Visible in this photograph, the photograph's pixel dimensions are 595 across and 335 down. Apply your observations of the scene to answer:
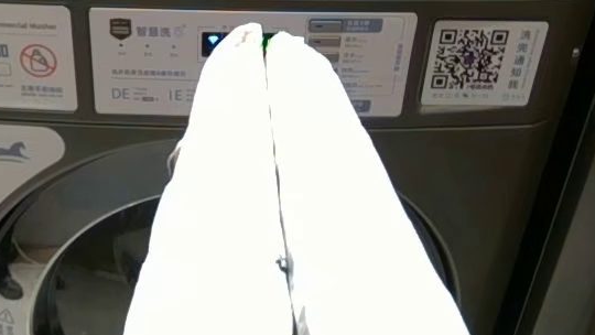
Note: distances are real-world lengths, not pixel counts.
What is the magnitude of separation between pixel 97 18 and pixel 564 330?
623mm

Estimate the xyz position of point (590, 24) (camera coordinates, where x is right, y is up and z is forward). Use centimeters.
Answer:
(26.1, 13.1, 70.0)

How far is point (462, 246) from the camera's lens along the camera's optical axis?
2.666 ft

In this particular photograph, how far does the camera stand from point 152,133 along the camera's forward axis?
0.678 metres

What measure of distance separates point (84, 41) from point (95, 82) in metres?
0.041

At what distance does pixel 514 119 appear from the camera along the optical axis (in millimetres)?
725

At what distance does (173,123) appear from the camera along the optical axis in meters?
0.672

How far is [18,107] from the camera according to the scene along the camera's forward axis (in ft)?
2.127

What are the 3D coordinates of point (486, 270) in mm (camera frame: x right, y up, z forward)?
(198, -108, 839)

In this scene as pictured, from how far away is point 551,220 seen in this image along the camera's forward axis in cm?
84.2

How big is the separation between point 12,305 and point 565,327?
0.616 metres

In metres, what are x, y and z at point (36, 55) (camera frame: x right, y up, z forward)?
(-0.228, 0.097, 0.618)

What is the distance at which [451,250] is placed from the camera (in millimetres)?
815

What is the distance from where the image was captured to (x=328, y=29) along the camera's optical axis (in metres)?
0.631

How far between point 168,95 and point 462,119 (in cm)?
27.5

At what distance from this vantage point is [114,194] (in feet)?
2.384
